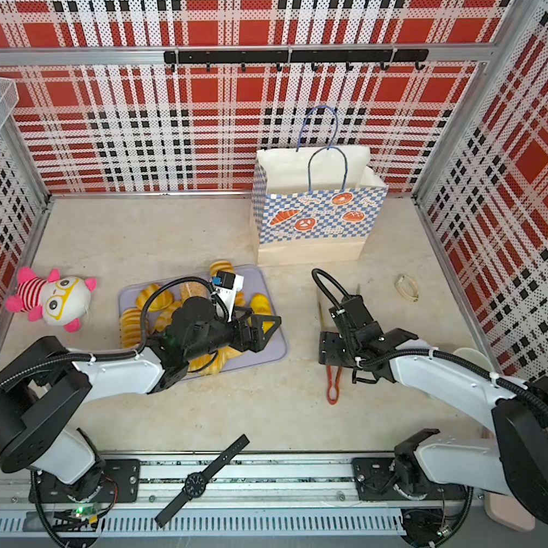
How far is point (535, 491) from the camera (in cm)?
42.8
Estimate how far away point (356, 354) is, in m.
0.675
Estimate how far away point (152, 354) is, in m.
0.643
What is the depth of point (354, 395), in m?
0.855
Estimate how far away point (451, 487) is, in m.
0.732
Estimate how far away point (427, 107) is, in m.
1.043
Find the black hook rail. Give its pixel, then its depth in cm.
(242, 57), 89.1 cm
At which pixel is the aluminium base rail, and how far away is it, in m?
(263, 501), 0.734 m
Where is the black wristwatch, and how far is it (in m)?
(196, 484), 0.740 m
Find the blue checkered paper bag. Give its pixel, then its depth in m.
(315, 199), 0.888 m
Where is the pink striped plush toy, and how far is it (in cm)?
(56, 298), 91.7 cm
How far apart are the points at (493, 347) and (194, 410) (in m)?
0.733
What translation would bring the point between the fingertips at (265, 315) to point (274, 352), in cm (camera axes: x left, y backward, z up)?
-3.2, -8.6, -10.2
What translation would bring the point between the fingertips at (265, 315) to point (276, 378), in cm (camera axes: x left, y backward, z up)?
-3.2, -5.5, -15.0
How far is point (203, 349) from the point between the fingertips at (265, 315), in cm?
16.6
